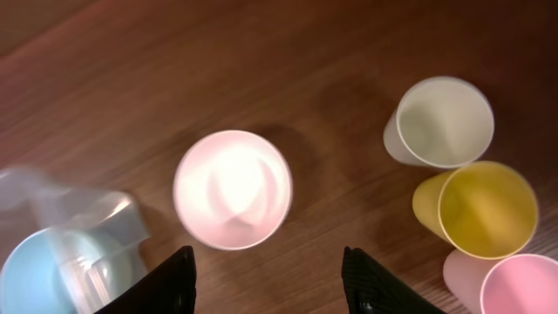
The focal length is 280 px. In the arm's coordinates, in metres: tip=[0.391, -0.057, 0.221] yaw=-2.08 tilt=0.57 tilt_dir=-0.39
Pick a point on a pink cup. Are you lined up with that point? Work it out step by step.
Pink cup: pixel (508, 286)
Going straight down, the gripper lands at: (292, 213)
Error right in the picture ~ 0.220 m
Error up in the picture ~ -0.070 m
Picture right, in the arm's axes = (cos(yaw), sin(yaw)) = (cos(-2.08), sin(-2.08)) = (-0.487, -0.873)
Picture up, in the arm's axes = (-sin(yaw), cos(yaw)) = (0.873, -0.487)
Move = error right * picture right + error up * picture up = 0.220 * (-0.487, -0.873) + (-0.070) * (0.873, -0.487) = (-0.168, -0.158) m
Goal = tip + move = (0.391, -0.057) + (-0.168, -0.158) = (0.223, -0.215) m
Length of the move = sqrt((-0.168)**2 + (-0.158)**2) = 0.231 m
Lined up (within 0.02 m)? 0.231 >= 0.02, so no
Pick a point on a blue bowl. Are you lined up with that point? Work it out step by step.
Blue bowl: pixel (33, 293)
Going straight down, the gripper lands at: (292, 213)
Error right in the picture ~ -0.268 m
Error up in the picture ~ -0.082 m
Picture right, in the arm's axes = (cos(yaw), sin(yaw)) = (cos(-2.08), sin(-2.08)) = (-0.487, -0.873)
Picture up, in the arm's axes = (-sin(yaw), cos(yaw)) = (0.873, -0.487)
Move = error right * picture right + error up * picture up = -0.268 * (-0.487, -0.873) + (-0.082) * (0.873, -0.487) = (0.059, 0.274) m
Goal = tip + move = (0.391, -0.057) + (0.059, 0.274) = (0.450, 0.217) m
Length of the move = sqrt(0.059**2 + 0.274**2) = 0.280 m
Lined up (within 0.02 m)? 0.280 >= 0.02, so no
